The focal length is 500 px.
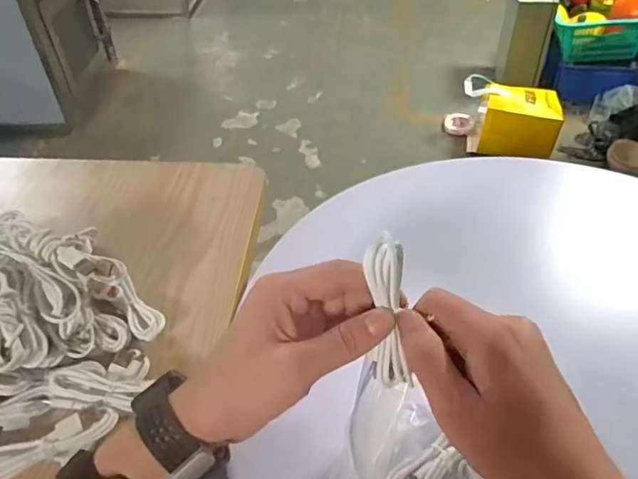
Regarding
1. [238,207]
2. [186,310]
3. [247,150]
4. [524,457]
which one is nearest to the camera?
[524,457]

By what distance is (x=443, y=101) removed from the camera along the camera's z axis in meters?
2.176

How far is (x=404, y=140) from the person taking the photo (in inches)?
78.76

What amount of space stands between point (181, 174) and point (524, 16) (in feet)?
6.342

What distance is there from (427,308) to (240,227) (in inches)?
12.53

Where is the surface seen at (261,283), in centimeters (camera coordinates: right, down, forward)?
(-3.3, 2.5, 28.6)

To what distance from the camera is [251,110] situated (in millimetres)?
2229

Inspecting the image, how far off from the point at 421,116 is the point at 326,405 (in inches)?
74.22

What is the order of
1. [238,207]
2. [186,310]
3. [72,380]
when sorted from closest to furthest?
1. [72,380]
2. [186,310]
3. [238,207]

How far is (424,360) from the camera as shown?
250 mm

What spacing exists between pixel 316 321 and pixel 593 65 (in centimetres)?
221.2

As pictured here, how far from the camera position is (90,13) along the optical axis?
221.3 cm

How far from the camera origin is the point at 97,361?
1.388 feet

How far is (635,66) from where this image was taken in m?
2.054

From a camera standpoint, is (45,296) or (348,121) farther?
(348,121)

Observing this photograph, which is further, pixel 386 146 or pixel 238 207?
pixel 386 146

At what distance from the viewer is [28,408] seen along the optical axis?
37.5cm

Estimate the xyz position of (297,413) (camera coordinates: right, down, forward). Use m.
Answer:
(-0.017, 0.137, 0.398)

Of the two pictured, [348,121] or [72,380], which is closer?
[72,380]

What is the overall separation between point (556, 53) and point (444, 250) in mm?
1911

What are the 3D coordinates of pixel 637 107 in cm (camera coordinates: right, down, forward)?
(122.7, -50.9, 193.5)

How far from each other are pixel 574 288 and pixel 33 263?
1.744 ft

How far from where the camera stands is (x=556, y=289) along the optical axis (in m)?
0.557
